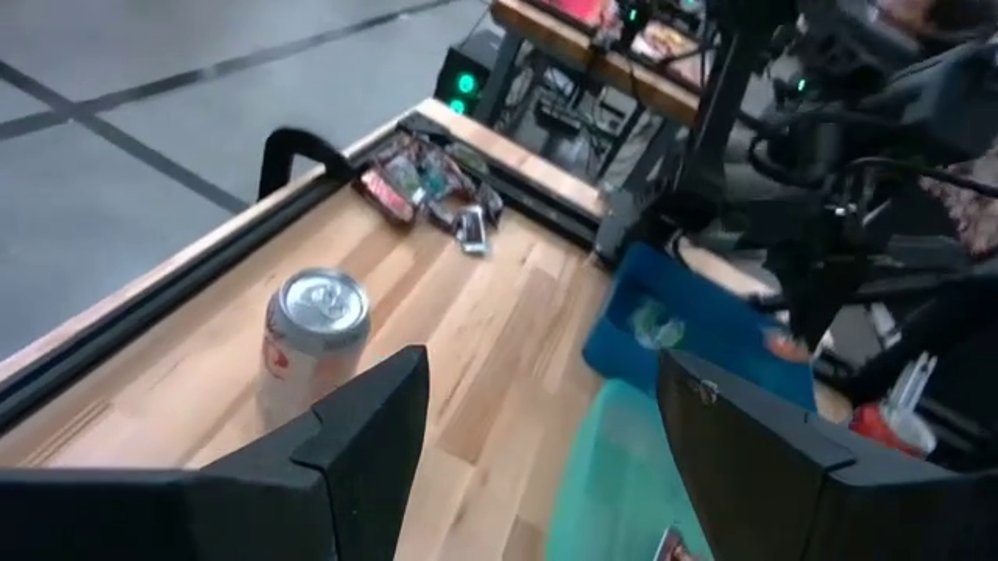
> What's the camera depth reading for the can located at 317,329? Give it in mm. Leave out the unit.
303
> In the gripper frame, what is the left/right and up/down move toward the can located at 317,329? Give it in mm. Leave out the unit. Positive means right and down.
[-122, 73]
